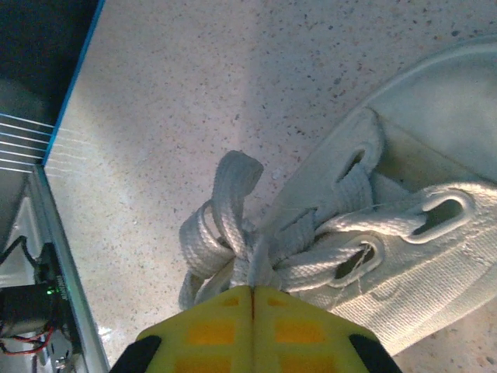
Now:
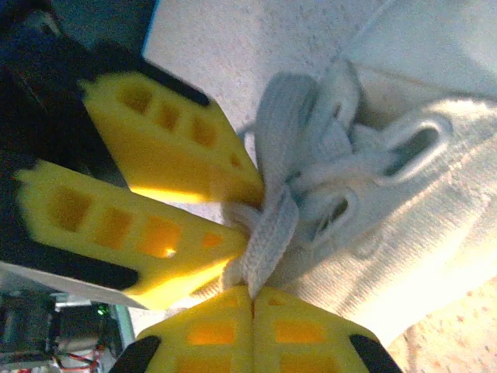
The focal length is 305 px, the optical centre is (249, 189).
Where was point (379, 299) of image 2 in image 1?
[389, 331]
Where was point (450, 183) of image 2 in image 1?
[463, 250]
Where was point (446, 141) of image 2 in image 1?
[468, 217]
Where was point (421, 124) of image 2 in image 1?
[448, 197]
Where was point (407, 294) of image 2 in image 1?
[411, 328]
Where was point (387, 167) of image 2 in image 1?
[414, 228]
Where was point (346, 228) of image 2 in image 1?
[372, 274]
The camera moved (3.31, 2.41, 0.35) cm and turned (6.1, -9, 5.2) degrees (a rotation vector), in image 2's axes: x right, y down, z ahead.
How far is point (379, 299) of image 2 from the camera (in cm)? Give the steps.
Match in image 1: (389, 331)
Lens distortion: small
With the camera's turn undone = (389, 331) rotated by (-6.1, 9, -5.2) degrees = (480, 371)
Parallax in x = 480 - 379 = 101 px
Pixels from centre = 480 - 249 = 231 px
Depth = (focal length * move right - pixels from centre * move ahead) / parallax = (305 * 3.31 - 231 * 0.35) / 101 = (1009.55 - 80.85) / 101 = 928.7 / 101 = 9.2 cm
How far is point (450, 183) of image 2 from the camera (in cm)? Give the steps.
Match in image 1: (463, 250)
Lens distortion: small
With the camera's turn undone = (463, 250) rotated by (-6.1, 9, -5.2) degrees = (559, 270)
Parallax in x = 559 - 450 = 109 px
Pixels from centre = 559 - 249 = 310 px
Depth = (focal length * move right - pixels from centre * move ahead) / parallax = (305 * 3.31 - 310 * 0.35) / 109 = (1009.55 - 108.5) / 109 = 901.05 / 109 = 8.3 cm
